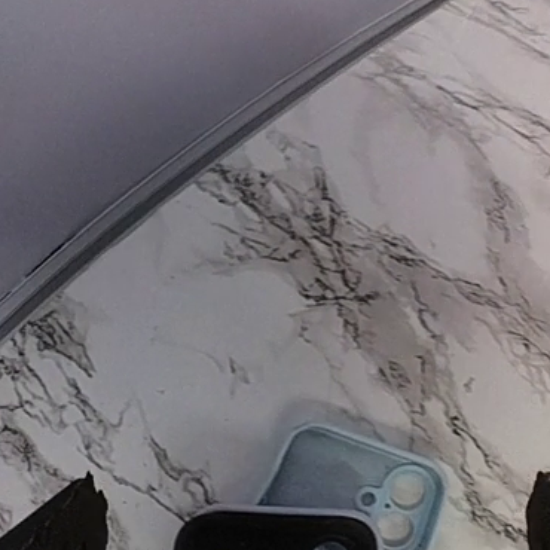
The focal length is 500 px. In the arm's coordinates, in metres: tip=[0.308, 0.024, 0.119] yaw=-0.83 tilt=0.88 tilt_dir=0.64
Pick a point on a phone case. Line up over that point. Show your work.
Phone case: pixel (333, 468)
Where the gripper would land: (285, 493)
Gap right in the picture ≈ 0.021 m
Gap up in the picture ≈ 0.011 m
Picture right, in the arm's axes = (cos(yaw), sin(yaw)) = (cos(-0.83), sin(-0.83)) = (0.675, -0.738)
Picture up, in the arm's axes = (-sin(yaw), cos(yaw)) = (0.738, 0.675)
Move = gap right * picture right + gap up * picture up = 0.021 * (0.675, -0.738) + 0.011 * (0.738, 0.675) = (0.022, -0.008) m
Target = tip + move = (0.308, 0.024) + (0.022, -0.008) = (0.330, 0.016) m
Length of the move = sqrt(0.022^2 + (-0.008)^2) = 0.023 m
Lined up before the move (within 0.02 m)? 0.023 >= 0.02, so no
